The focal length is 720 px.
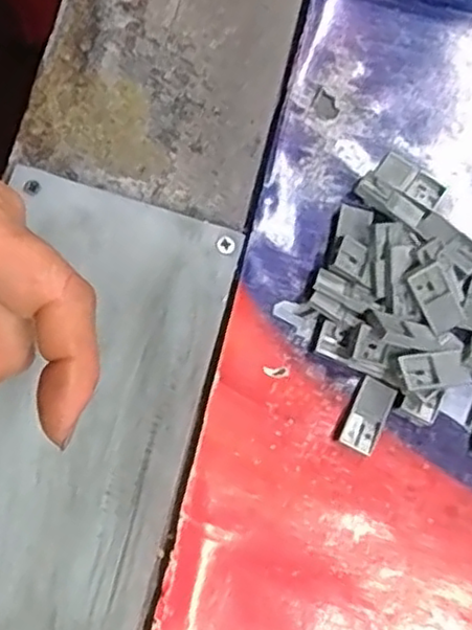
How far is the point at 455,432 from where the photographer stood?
28.1 cm

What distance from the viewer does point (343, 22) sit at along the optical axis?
318 millimetres

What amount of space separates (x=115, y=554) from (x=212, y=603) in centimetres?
3.8

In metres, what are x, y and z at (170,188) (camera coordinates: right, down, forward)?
(-0.027, -0.051, 0.289)

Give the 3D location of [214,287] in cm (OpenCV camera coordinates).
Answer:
(-0.9, -1.0, 27.5)

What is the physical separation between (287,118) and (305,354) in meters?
0.098

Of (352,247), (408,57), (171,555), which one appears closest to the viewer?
(171,555)

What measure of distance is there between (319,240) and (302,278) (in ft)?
0.064

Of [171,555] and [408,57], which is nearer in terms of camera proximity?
[171,555]

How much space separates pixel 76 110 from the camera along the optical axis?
0.292 m

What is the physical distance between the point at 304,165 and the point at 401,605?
16.9 cm

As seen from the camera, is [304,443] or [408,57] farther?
[408,57]

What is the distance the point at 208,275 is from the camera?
27.4 cm

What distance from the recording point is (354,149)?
0.992ft

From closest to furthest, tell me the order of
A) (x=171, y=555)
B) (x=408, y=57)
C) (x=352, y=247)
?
(x=171, y=555), (x=352, y=247), (x=408, y=57)

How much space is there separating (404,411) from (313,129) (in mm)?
119

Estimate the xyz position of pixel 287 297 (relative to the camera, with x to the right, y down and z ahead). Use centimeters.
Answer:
(1.9, -0.7, 28.2)

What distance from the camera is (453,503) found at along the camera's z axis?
10.81 inches

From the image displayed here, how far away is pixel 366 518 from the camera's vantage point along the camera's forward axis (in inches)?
10.52

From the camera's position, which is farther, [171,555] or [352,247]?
[352,247]

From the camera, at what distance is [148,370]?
261 mm

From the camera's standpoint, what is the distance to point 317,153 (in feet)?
0.985
